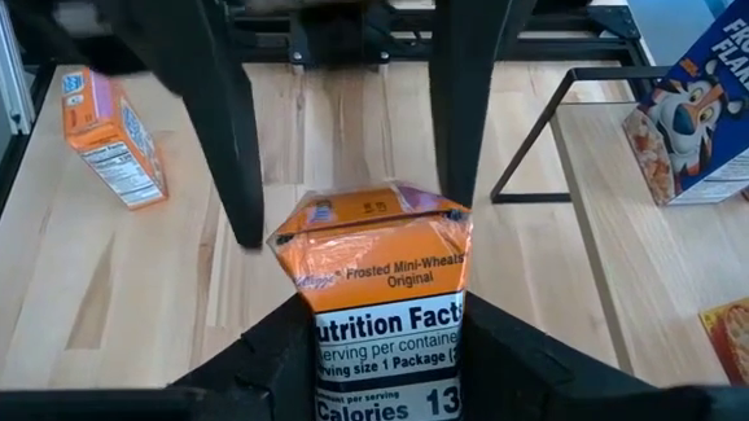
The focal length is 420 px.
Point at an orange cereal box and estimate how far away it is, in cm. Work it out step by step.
Position in the image: (728, 319)
Opposite edges: (726, 305), (726, 375)
Apparent span = 375 - 305 = 70 px
Real span: about 4.0 cm
Depth = focal length * real span / apparent span = 420 * 4.0 / 70 = 24.0 cm
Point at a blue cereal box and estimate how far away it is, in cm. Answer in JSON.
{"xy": [688, 126], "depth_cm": 25.2}
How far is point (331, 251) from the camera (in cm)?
8.1
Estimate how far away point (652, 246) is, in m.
0.269
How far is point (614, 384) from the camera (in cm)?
5.8
